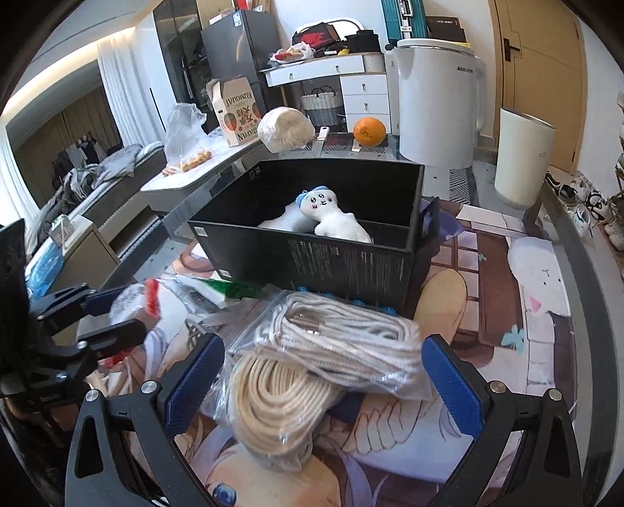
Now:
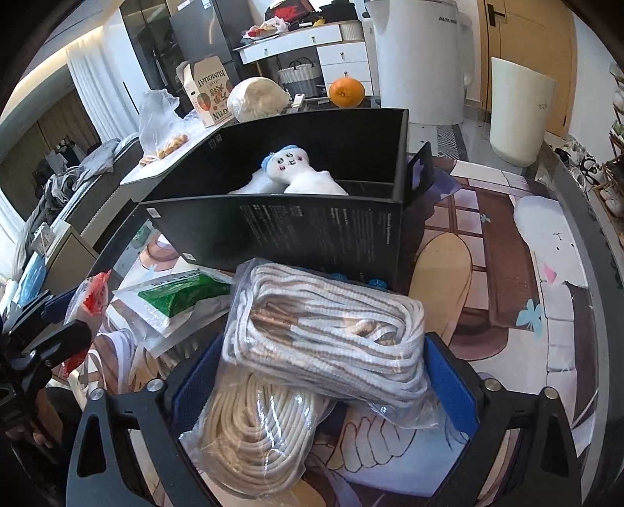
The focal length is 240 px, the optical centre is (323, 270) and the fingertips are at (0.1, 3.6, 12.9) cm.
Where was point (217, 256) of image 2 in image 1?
[250, 275]
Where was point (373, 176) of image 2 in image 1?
[391, 217]
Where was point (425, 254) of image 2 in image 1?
[429, 285]
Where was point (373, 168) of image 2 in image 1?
[391, 212]
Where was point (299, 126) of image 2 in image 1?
[330, 169]
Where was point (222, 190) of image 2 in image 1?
[255, 217]
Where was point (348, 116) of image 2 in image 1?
[374, 167]
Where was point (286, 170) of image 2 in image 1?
[318, 209]
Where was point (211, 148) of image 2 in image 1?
[251, 178]
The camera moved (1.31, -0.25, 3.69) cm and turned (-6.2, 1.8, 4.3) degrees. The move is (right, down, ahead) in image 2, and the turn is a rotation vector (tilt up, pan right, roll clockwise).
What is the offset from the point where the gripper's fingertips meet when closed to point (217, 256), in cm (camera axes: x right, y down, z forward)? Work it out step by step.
Same point in image 1: (250, 275)
Lens distortion: too large to triangulate
Estimated depth ≈ 16.1 cm
Right of the camera ≈ -7.7 cm
Down from the camera ≈ -1.0 cm
From the fingertips = (right, down, depth) - fingertips = (-7.7, -1.0, 16.1) - (0.1, 3.6, 12.9) = (-7.8, -4.6, 3.2) cm
If I closed now, would that point be between the fingertips? no
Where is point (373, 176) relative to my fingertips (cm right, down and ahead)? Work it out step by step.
Same point in image 1: (391, 217)
Lens distortion: small
Without the rotation = (391, 217) rotated by (6.2, -1.8, -4.3) degrees = (380, 185)
Parallax in y = 185 - 176 = 9 px, too small to triangulate
Estimated depth ≈ 18.9 cm
Right of the camera ≈ 4.2 cm
Down from the camera ≈ -8.0 cm
From the fingertips = (right, down, depth) - fingertips = (4.2, -8.0, 18.9) - (0.1, 3.6, 12.9) = (4.1, -11.6, 6.0) cm
If I closed now, would that point be between the fingertips? no
